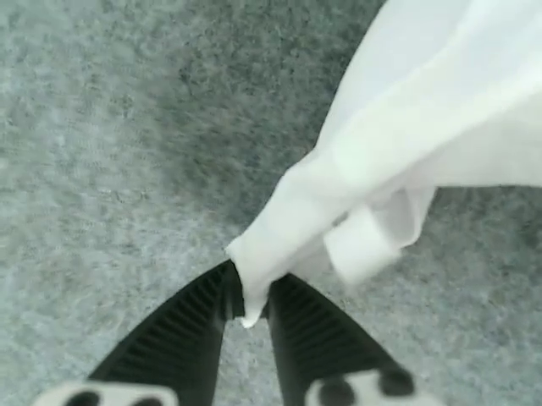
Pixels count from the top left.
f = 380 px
Input: Tell me which of the spot at pixel (220,371) and the spot at pixel (84,23) sits nearer to the lens.
Output: the spot at pixel (84,23)
Input: For this image, determine the depth of the spot at pixel (134,358). A rough figure will do.
Output: It's about 0.09 meters away.
Input: In terms of distance to the camera, which is greater: the spot at pixel (295,46) or the spot at pixel (138,210)?
Output: The spot at pixel (138,210) is the farther one.
Input: In the actual world, the spot at pixel (134,358) is how far from the spot at pixel (84,23)? A rough figure will do.
Output: Estimated: 0.12 meters.
Input: Report the depth value at the spot at pixel (492,195). A rough figure will do.
Output: It's about 0.12 meters away.
Input: Please tell me the depth of the spot at pixel (256,315) as seen from the camera. A rough figure will do.
Output: About 0.13 meters from the camera.
Input: need distance the spot at pixel (295,46) to the spot at pixel (220,371)
A rough figure will do.
Output: It's about 0.13 meters.
